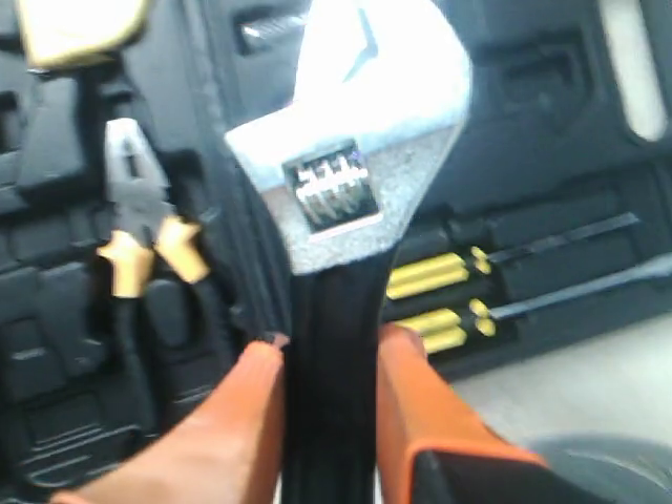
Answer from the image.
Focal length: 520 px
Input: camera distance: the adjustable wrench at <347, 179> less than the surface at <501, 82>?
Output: yes
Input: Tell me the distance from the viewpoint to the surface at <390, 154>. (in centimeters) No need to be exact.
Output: 10 cm
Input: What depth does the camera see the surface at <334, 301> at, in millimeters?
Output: 110 mm
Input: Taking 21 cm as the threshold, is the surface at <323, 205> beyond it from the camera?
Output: no
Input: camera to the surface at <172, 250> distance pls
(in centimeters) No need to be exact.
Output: 24 cm
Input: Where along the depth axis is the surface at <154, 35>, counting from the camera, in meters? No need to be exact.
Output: 0.23 m
